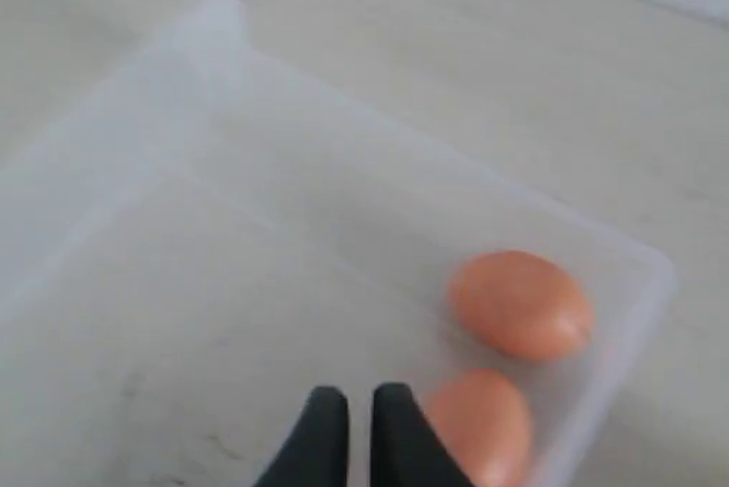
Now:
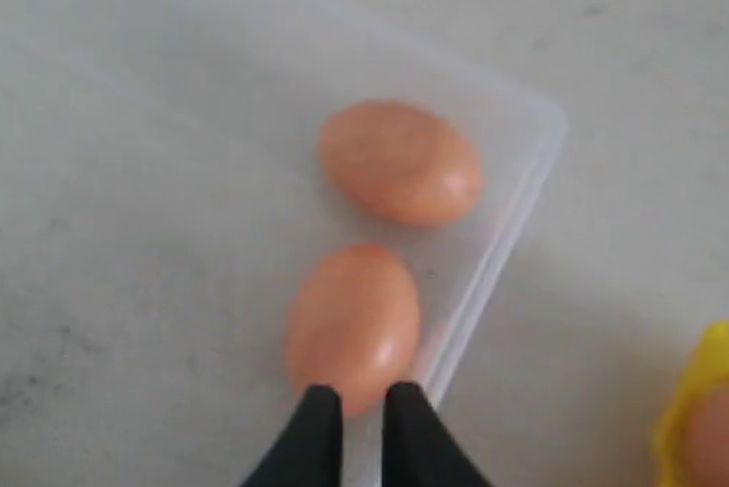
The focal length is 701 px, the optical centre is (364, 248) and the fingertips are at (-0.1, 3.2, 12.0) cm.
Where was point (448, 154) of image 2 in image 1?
[563, 298]
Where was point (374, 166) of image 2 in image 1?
[496, 305]
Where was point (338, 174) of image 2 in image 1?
[464, 312]
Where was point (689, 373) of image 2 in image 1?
out of view
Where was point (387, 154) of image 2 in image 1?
[508, 296]
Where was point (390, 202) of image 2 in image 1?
[508, 336]
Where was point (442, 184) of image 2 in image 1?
[557, 323]
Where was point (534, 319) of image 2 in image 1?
[639, 457]
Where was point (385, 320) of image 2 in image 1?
[500, 432]
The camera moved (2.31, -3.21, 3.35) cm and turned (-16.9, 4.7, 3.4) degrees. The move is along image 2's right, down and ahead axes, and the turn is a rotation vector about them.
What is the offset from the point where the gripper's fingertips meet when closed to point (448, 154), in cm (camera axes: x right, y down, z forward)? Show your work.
In image 1: (563, 298)
Lens distortion: small
Without the rotation = (563, 298) rotated by (16.9, -4.7, -3.4) degrees = (502, 79)
Disparity in y = 79 - 154 = -75 px
Pixels from centre = 79 - 248 = -169 px
Depth = (focal length * move down - pixels from centre * move ahead) / disparity = (701 * (-3.21) - (-169) * 3.35) / (-75) = (-2250.21 - (-566.15)) / (-75) = -1684.06 / (-75) = 22.5 cm
Right of the camera = (x - centre x) * depth / focal length = (448 - 364) * 22.5 / 701 = 2.7 cm
Down from the camera = (y - centre y) * depth / focal length = (154 - 248) * 22.5 / 701 = -3.0 cm
From the fingertips = (right, down, depth) - fingertips = (2.7, -3.0, 22.5) - (-0.1, 3.2, 12.0) = (2.8, -6.2, 10.5) cm
Would closing now pinch that exact spot? no
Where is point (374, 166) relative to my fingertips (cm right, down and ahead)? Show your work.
In image 1: (496, 305)
Lens distortion: small
Without the rotation = (496, 305) rotated by (16.9, -4.7, -3.4) degrees = (436, 90)
Disparity in y = 90 - 166 = -76 px
Pixels from centre = 90 - 248 = -158 px
Depth = (focal length * move down - pixels from centre * move ahead) / disparity = (701 * (-3.21) - (-158) * 3.35) / (-76) = (-2250.21 - (-529.3)) / (-76) = -1720.91 / (-76) = 22.6 cm
Right of the camera = (x - centre x) * depth / focal length = (374 - 364) * 22.6 / 701 = 0.3 cm
Down from the camera = (y - centre y) * depth / focal length = (166 - 248) * 22.6 / 701 = -2.6 cm
From the fingertips = (right, down, depth) - fingertips = (0.3, -2.6, 22.6) - (-0.1, 3.2, 12.0) = (0.4, -5.8, 10.6) cm
Would closing now pinch that exact spot? no
